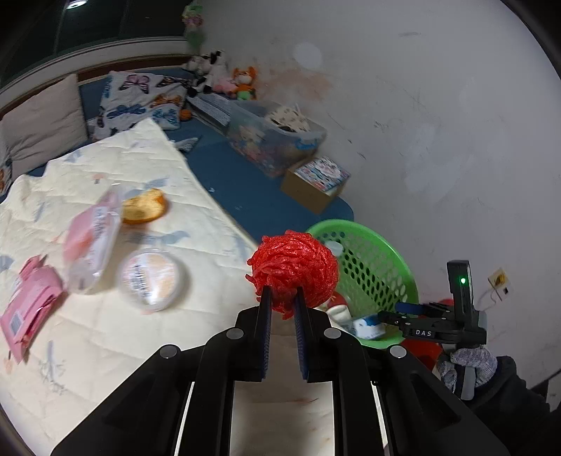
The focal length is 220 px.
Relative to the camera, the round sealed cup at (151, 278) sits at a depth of 180 millimetres.
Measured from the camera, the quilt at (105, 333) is 148 millimetres away.
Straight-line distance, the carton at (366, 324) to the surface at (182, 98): 1553 millimetres.
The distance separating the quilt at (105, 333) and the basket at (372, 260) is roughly 505 millimetres.
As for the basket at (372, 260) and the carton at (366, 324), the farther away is the basket.
